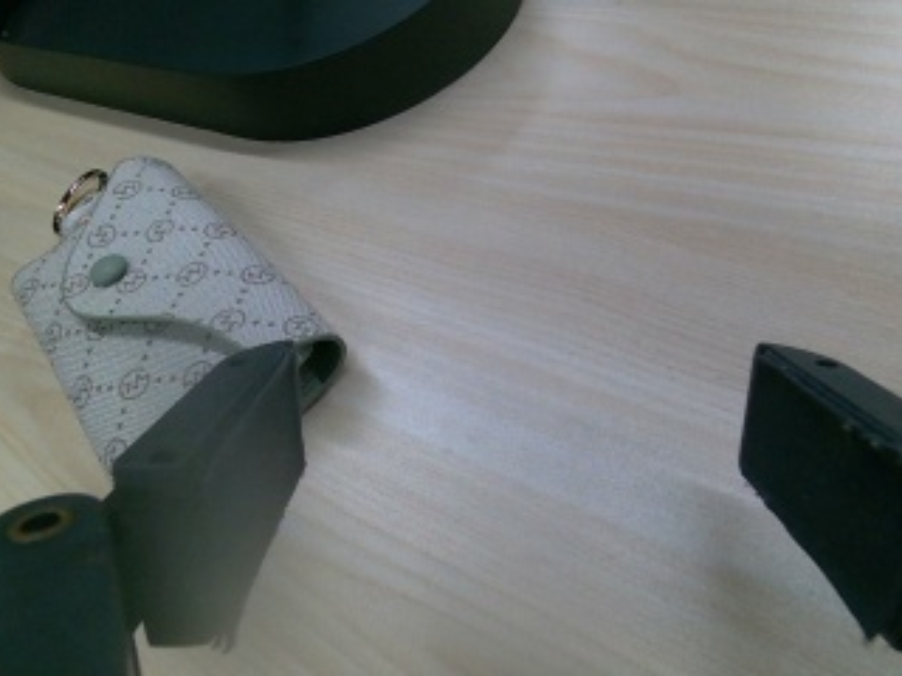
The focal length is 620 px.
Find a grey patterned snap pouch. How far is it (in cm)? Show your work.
Position in the image: (153, 294)
Endpoints: (51, 365), (261, 256)
Size in pixels = √((261 − 51)² + (365 − 256)²) = 237 px
True size ≈ 6.6 cm
Depth = focal length × true size / size in pixels = 620 × 6.6 / 237 = 17.3 cm
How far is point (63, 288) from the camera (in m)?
0.17
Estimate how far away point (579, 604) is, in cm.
12.5
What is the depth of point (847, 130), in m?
0.17
